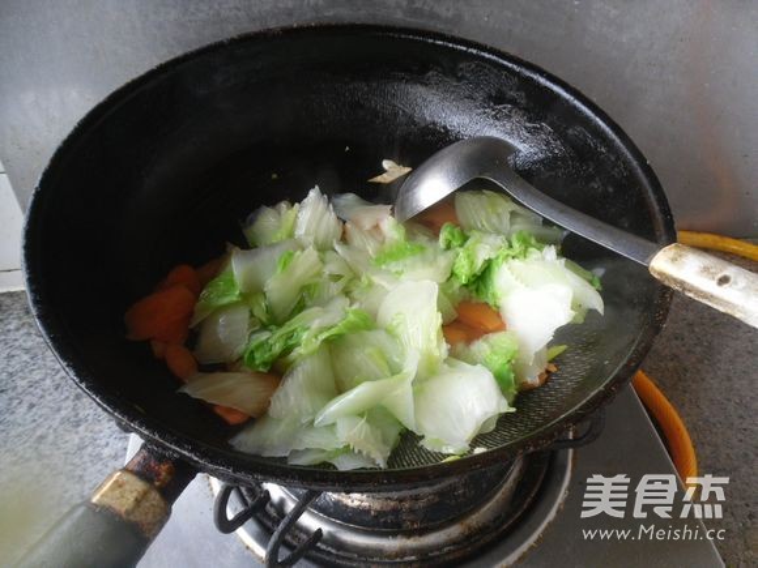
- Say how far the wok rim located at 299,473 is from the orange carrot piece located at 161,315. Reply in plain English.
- I get 6.0 inches.
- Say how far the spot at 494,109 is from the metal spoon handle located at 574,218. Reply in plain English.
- I get 4.2 inches.
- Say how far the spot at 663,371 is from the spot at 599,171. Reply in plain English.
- I get 8.3 inches.
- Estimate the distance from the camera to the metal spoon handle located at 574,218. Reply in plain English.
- It's roughly 21.4 inches from the lens.
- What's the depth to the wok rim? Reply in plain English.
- 17.3 inches, roughly.
